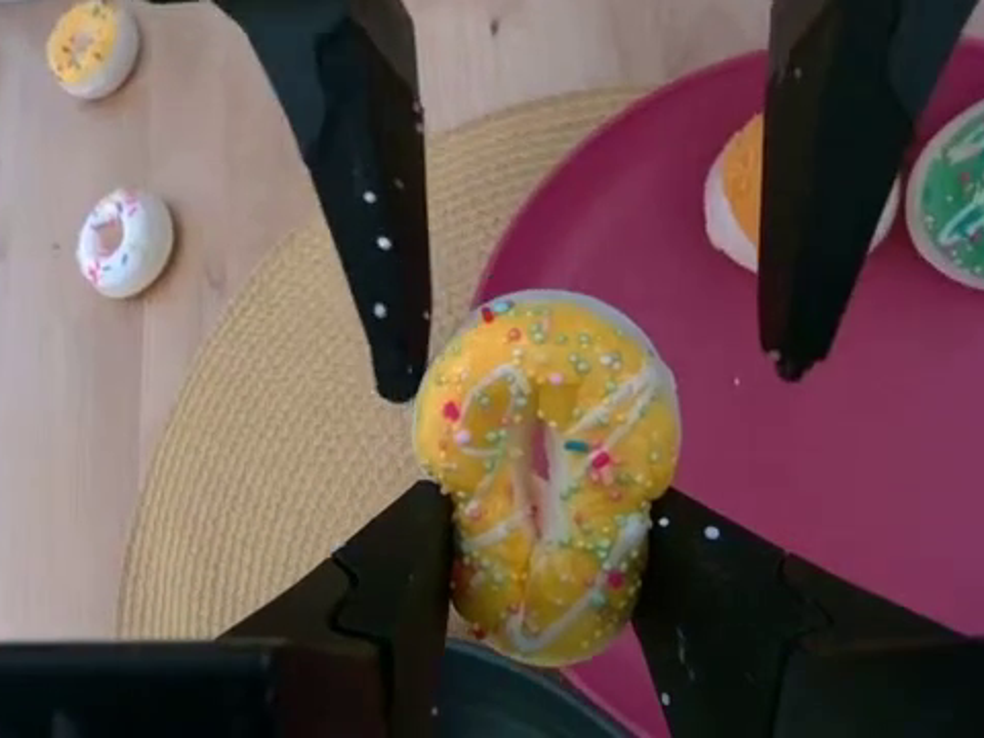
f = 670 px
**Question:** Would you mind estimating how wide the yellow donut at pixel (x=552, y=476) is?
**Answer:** 3.3 cm, roughly.

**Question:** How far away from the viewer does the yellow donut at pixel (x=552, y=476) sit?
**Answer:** That's 8.8 cm.

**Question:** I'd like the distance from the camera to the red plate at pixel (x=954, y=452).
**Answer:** About 16.9 cm from the camera.

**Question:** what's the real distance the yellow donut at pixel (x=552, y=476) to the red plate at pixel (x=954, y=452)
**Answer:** About 14.0 cm apart.

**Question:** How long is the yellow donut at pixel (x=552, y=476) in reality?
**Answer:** 4.9 cm, roughly.

